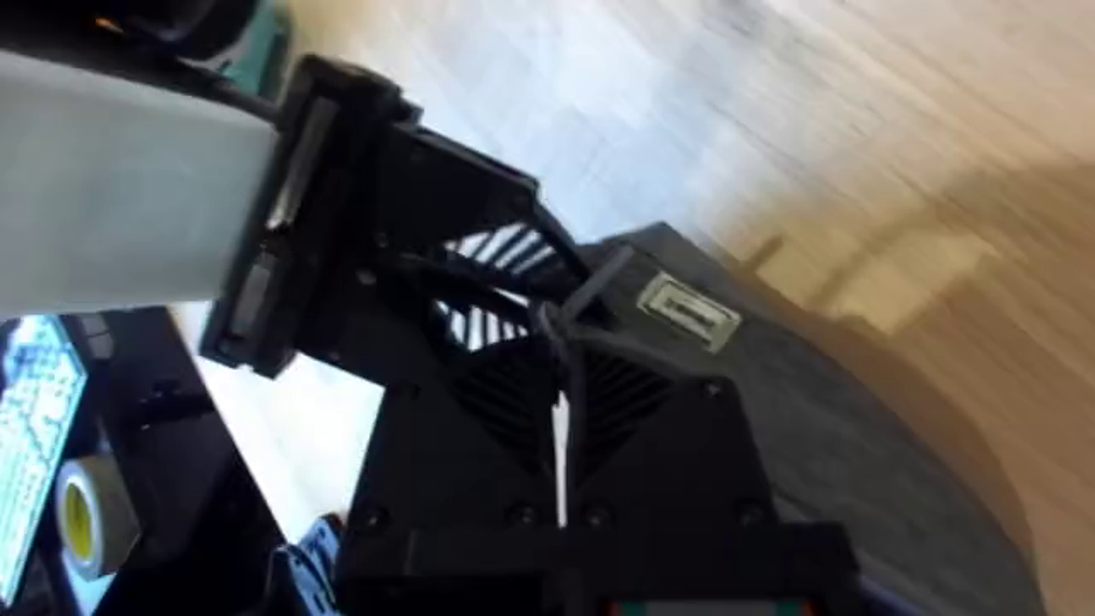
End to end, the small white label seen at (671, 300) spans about 3.8 cm.
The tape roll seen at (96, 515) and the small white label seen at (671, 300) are 59.4 cm apart.
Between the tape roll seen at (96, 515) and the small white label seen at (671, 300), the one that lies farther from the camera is the tape roll.
